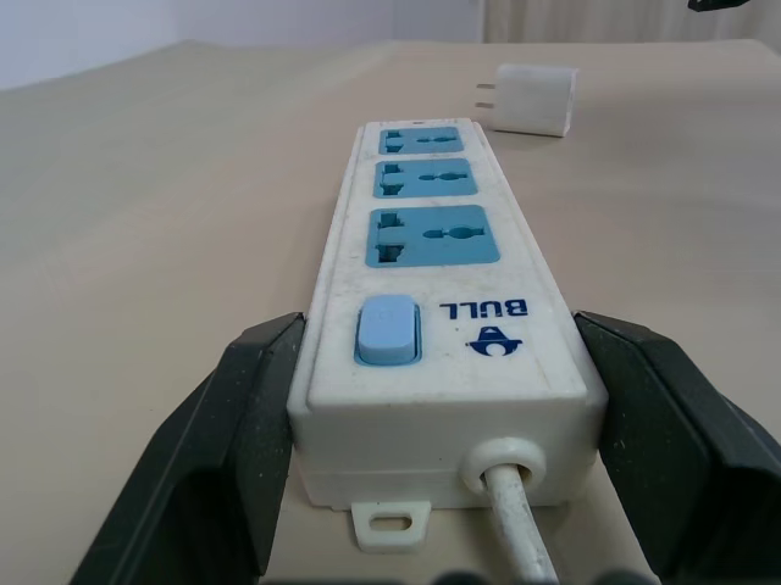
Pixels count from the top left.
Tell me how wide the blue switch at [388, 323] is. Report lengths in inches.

0.5 in.

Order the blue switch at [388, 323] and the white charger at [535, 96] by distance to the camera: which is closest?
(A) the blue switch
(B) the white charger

A

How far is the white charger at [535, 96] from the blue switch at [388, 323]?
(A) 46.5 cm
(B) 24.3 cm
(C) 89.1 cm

B

